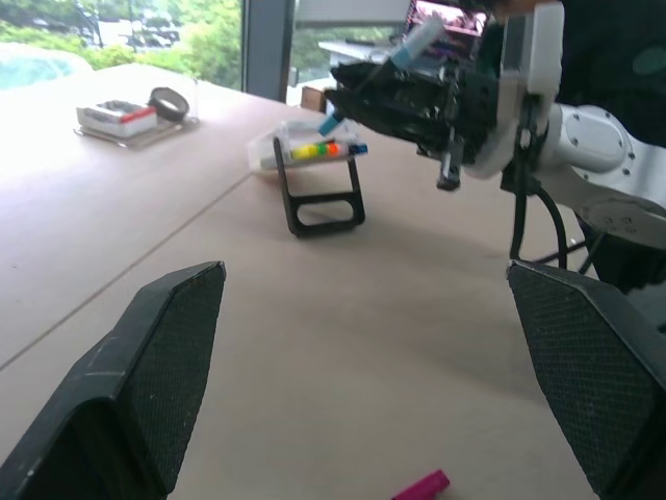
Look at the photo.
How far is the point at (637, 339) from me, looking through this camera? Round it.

About 6 centimetres

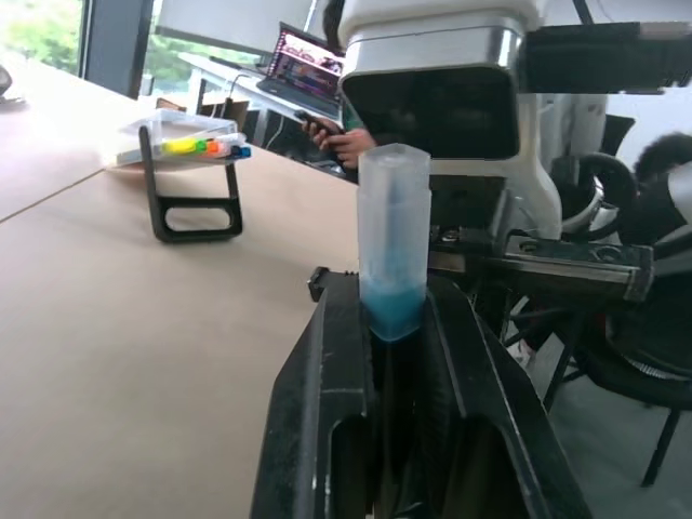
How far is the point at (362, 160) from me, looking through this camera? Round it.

About 7 centimetres

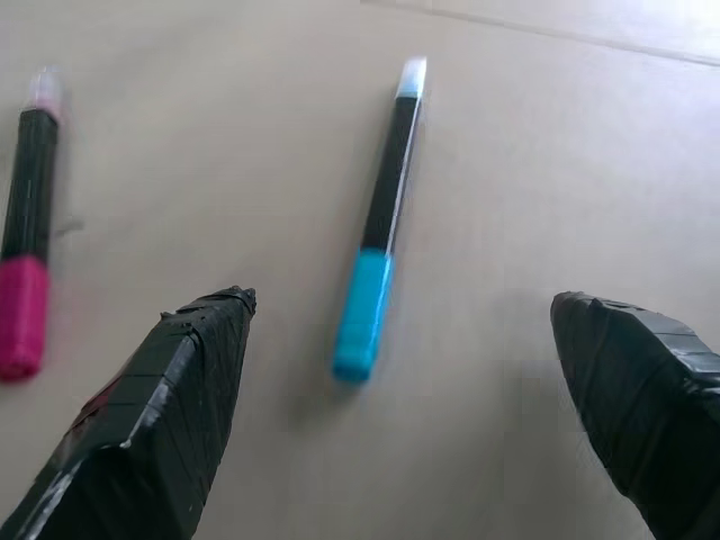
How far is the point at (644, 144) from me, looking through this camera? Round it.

About 15 centimetres

